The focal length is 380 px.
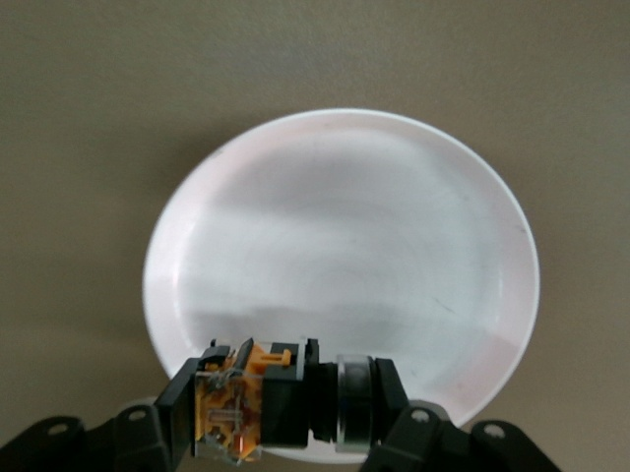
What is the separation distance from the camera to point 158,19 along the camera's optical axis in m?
0.160

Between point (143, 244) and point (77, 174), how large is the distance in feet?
0.146

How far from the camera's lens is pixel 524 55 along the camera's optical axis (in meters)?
0.164

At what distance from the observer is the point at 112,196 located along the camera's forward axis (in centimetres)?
18.4

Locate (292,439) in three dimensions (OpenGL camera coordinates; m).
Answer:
(-0.009, -0.071, -0.132)

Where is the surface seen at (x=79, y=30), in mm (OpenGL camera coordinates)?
(-102, 88, -161)

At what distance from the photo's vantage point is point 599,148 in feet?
0.579

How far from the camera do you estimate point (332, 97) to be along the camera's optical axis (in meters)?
0.170

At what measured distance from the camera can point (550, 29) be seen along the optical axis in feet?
0.528

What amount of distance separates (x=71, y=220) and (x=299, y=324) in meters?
0.127

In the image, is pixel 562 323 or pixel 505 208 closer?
pixel 505 208

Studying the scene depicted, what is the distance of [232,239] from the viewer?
188 mm

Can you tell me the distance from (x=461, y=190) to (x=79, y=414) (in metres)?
0.250

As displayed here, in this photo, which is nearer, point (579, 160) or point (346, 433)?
point (346, 433)

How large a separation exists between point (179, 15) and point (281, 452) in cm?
23.7

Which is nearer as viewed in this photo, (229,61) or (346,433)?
(346,433)

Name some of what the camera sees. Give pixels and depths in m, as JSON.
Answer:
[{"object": "orange switch", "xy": [235, 405], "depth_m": 0.132}]

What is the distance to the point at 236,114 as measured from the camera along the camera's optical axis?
0.172 meters
